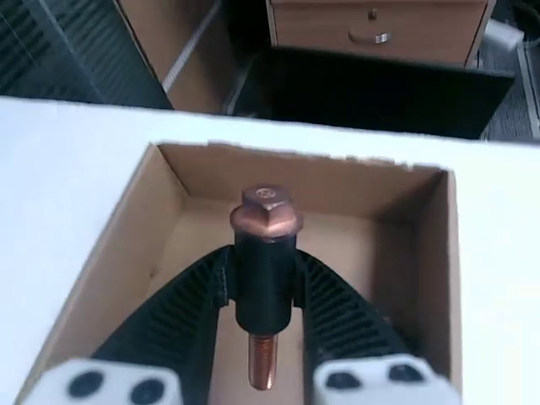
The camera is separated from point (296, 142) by 10.8 inches.
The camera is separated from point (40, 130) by 12.5 inches.
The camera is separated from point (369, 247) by 8.6 inches.
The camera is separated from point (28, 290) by 9.0 inches.
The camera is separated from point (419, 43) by 38.5 inches.
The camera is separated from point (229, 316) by 8.0 inches.
